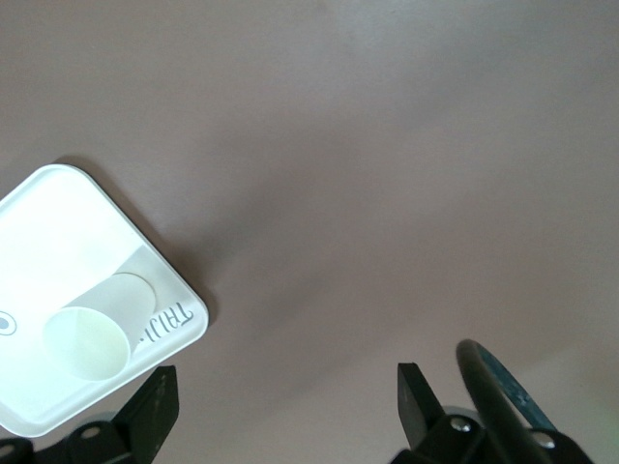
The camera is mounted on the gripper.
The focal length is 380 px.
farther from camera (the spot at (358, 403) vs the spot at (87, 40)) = the spot at (358, 403)
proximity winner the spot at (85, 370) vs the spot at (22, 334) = the spot at (85, 370)
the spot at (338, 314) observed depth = 39.7 centimetres
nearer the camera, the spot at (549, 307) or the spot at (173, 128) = the spot at (173, 128)
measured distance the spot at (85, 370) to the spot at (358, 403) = 29.0 centimetres
